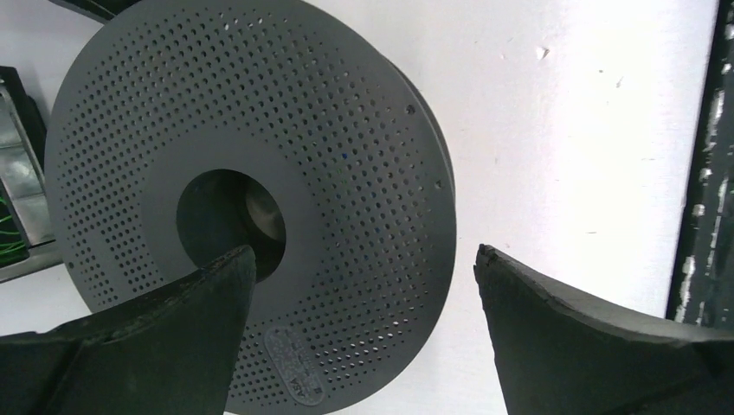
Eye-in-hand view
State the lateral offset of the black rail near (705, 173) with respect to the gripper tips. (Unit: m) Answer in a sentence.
Relative to the jaws, the side-to-side position of the black rail near (705, 173) is 0.164 meters to the right.

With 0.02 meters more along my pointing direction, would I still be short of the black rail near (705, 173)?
yes

